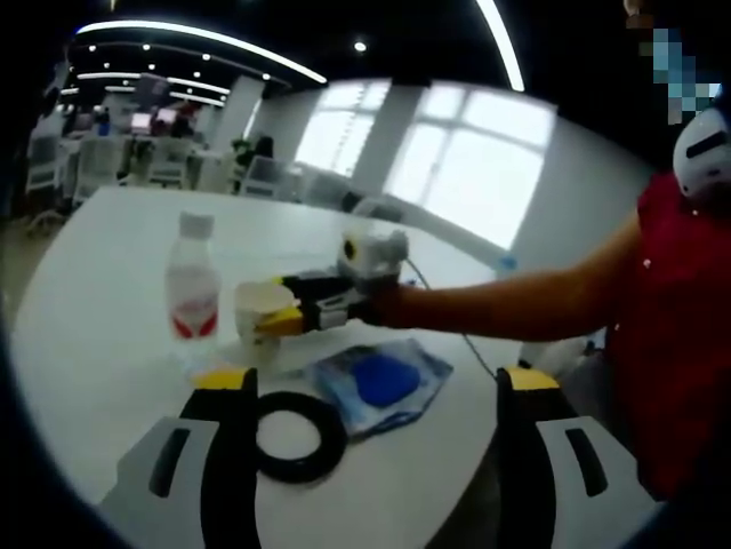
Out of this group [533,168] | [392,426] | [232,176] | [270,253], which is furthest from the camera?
[232,176]

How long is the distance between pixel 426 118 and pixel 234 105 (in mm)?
4189

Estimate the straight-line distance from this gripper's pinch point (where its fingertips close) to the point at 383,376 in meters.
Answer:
0.211

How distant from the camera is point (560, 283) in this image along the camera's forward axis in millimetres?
240

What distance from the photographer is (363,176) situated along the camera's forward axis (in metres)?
3.289

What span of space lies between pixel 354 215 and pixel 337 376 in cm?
136.1

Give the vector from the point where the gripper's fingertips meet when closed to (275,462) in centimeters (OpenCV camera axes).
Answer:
(-8.4, 11.7, 2.3)

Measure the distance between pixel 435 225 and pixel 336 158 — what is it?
2031 millimetres

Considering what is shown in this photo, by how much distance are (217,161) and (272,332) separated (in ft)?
9.977

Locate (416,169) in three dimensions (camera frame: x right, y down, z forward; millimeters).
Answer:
(505, -1236, 2823)

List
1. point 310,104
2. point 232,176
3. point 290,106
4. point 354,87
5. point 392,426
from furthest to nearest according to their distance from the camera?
1. point 290,106
2. point 310,104
3. point 354,87
4. point 232,176
5. point 392,426

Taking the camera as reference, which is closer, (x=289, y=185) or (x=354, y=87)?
(x=289, y=185)

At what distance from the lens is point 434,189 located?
2.708 meters

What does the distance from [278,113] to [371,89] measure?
289.4cm

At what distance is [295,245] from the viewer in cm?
66.9

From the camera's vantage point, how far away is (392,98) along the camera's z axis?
2.919m

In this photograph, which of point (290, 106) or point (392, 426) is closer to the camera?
point (392, 426)

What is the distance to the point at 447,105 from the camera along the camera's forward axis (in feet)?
8.116

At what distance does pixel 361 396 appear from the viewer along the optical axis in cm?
26.8

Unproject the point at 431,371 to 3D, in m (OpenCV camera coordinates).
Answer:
(0.089, 0.164, 0.360)

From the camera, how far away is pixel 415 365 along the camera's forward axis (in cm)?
36.0

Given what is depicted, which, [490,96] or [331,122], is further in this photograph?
[331,122]

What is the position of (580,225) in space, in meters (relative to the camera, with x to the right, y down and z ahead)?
(2.007, -0.424, 1.717)

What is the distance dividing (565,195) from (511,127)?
37.58 inches

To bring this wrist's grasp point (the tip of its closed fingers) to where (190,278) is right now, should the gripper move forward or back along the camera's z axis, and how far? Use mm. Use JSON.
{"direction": "forward", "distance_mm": 30}

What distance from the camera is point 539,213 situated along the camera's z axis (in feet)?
6.550

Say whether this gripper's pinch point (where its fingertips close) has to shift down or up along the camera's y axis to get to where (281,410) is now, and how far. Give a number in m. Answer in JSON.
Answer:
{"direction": "down", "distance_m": 0.098}
